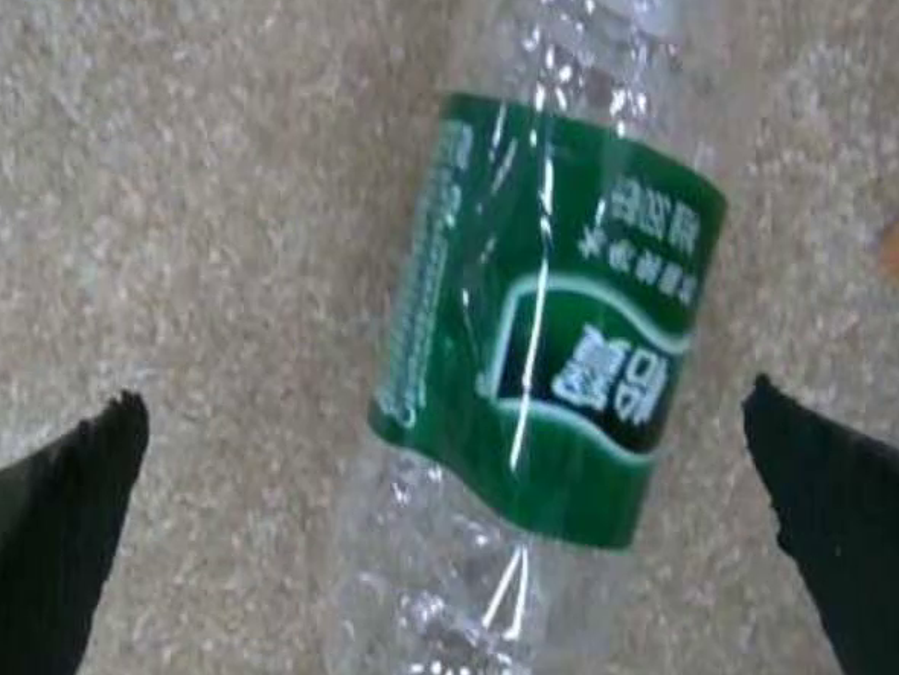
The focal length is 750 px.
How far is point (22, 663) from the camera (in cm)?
8.7
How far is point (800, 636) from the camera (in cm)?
20.7
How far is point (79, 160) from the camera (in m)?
0.19
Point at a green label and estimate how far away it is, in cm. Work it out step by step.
Pixel: (566, 241)
Edges: (402, 284), (681, 360)
Span in the image = √((681 − 402)² + (360 − 284)²) = 289 px
Actual span ≈ 5.6 cm
Depth = focal length × actual span ÷ span in the image = 750 × 5.6 ÷ 289 = 14.5 cm
